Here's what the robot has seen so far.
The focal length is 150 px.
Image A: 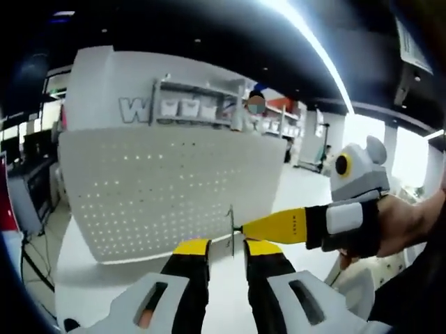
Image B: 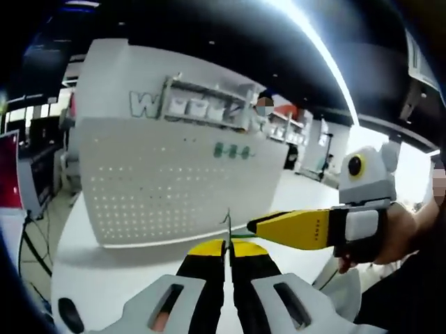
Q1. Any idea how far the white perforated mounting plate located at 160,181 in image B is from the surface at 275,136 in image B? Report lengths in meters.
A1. 3.53 metres.

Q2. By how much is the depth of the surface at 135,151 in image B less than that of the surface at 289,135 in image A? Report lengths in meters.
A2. 3.65 metres.

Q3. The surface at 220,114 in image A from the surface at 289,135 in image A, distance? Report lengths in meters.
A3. 2.15 metres.

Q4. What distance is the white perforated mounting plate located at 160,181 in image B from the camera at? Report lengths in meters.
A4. 0.35 metres.

